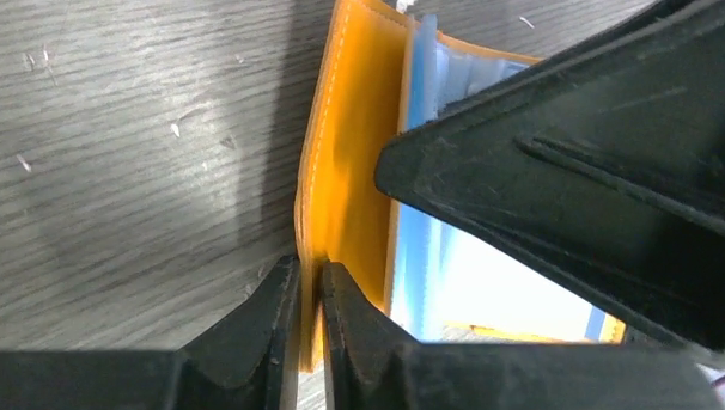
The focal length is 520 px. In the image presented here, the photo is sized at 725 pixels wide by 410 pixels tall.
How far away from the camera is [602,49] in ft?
0.33

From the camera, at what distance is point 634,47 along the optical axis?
0.10 m

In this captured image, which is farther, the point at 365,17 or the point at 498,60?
the point at 498,60

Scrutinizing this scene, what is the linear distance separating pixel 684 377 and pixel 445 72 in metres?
0.14

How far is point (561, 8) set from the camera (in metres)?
0.22

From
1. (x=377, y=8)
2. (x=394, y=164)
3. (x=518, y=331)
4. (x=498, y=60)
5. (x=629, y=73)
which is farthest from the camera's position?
(x=518, y=331)

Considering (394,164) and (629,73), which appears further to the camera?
(394,164)

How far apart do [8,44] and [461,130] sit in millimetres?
97

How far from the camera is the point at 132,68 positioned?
116mm

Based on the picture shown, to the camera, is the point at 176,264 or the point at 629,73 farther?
the point at 176,264

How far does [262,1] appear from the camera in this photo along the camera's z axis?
0.13m

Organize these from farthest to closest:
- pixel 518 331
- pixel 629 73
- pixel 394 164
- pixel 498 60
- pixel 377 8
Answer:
pixel 518 331 → pixel 498 60 → pixel 377 8 → pixel 394 164 → pixel 629 73

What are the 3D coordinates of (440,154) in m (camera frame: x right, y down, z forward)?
(0.018, -0.011, 0.120)

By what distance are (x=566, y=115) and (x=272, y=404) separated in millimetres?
79

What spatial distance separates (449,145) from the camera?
0.390 feet

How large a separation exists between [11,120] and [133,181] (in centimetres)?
2.9

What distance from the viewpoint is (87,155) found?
0.11 meters

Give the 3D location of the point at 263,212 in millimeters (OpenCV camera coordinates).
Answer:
(-29, 2, 149)

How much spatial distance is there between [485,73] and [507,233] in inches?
2.76

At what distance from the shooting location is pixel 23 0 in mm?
99

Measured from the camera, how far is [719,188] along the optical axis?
4.04 inches

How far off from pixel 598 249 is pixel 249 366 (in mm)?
80

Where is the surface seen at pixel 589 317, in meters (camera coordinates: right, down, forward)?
(0.082, 0.041, 0.194)
